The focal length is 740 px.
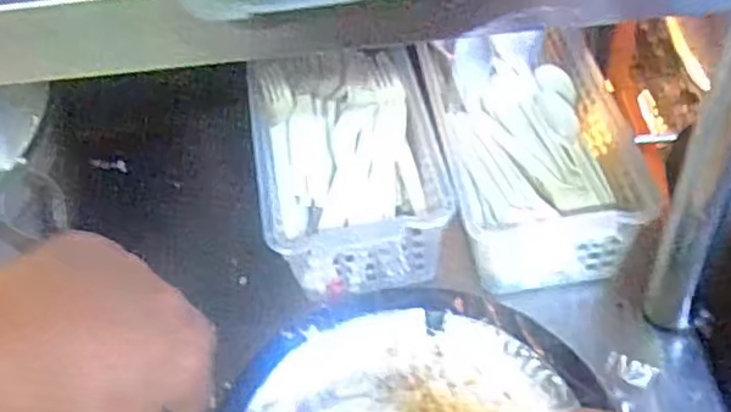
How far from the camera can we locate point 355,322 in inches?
20.12

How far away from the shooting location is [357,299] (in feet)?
1.695

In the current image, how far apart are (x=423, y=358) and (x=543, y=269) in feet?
0.355

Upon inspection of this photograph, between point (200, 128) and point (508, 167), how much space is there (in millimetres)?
234

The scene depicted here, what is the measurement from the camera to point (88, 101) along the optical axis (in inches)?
20.18

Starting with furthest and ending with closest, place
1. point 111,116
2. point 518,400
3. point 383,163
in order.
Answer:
point 383,163, point 111,116, point 518,400

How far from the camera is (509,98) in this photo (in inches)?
23.61

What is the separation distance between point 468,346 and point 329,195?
0.154m

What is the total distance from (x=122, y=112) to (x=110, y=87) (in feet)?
0.064

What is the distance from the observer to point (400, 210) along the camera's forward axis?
1.852 feet

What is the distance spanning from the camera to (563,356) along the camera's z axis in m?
0.485

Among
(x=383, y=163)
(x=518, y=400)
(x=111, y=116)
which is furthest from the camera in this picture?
(x=383, y=163)

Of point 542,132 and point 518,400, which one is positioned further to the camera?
point 542,132

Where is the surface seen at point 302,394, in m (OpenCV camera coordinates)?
(-0.041, 0.124, 0.486)

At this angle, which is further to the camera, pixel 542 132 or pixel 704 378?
pixel 542 132

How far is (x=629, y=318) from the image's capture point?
20.56 inches

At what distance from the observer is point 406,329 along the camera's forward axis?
1.668ft

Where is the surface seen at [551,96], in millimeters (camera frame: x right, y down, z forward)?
(150, -88, 597)

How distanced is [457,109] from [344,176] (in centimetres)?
11.6

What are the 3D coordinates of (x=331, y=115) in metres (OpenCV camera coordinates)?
(-0.026, -0.072, 0.585)

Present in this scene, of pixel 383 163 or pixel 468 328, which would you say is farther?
pixel 383 163

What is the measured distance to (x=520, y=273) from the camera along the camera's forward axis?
0.528 meters

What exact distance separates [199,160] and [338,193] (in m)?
0.106
